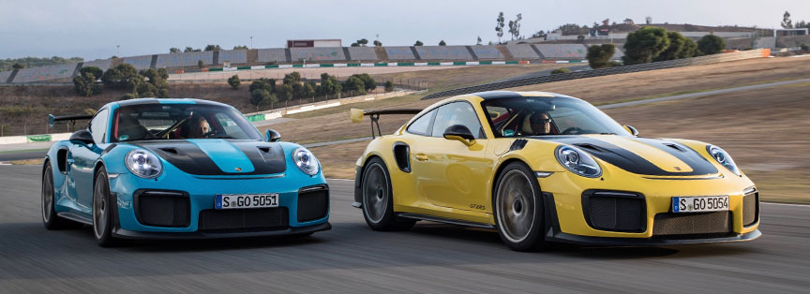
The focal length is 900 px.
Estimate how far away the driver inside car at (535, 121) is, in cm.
729.7
